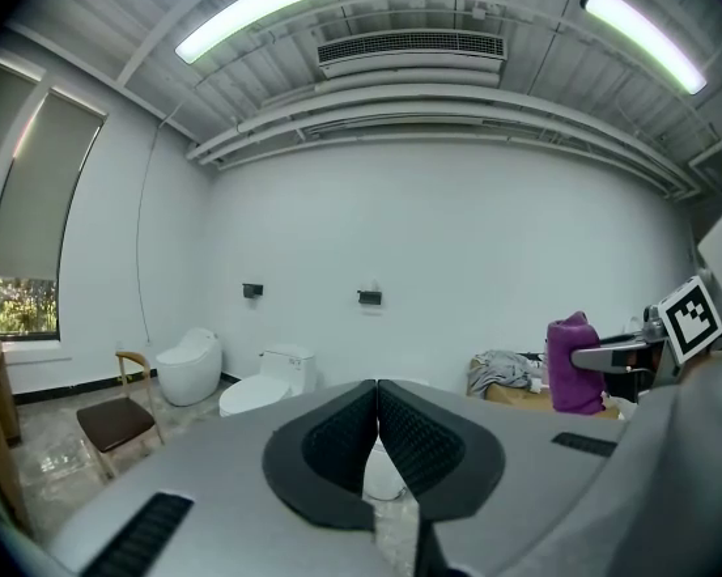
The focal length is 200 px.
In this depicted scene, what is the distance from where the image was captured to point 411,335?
1.412 meters

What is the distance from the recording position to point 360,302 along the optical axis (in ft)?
4.919

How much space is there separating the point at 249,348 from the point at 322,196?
1.625 metres

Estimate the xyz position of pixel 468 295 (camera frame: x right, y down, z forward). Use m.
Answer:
(0.779, 0.050, 1.306)

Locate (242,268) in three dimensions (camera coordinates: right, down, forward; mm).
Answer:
(-1214, -197, 1877)

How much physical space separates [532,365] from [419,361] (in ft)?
2.600

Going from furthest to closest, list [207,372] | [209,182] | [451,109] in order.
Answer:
1. [209,182]
2. [207,372]
3. [451,109]

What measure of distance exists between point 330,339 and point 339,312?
242mm

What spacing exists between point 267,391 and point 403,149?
2110mm

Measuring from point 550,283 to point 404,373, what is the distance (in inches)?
52.42

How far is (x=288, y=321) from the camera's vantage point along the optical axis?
1700 millimetres

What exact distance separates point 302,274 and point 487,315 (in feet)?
4.950

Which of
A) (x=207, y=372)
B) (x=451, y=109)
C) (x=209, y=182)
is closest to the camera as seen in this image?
(x=451, y=109)

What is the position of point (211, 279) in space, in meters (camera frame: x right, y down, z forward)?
(-1.740, -0.100, 2.020)

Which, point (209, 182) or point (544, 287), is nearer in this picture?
point (544, 287)

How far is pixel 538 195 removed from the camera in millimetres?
1160

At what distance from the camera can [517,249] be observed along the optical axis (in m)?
1.213

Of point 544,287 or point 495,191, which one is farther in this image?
point 495,191

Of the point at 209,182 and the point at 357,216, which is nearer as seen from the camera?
the point at 357,216

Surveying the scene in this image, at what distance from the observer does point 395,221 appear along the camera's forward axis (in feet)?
4.835

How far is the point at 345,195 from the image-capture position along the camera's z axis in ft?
5.248

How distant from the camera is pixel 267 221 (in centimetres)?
181.4

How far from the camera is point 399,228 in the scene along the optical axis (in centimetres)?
146.3
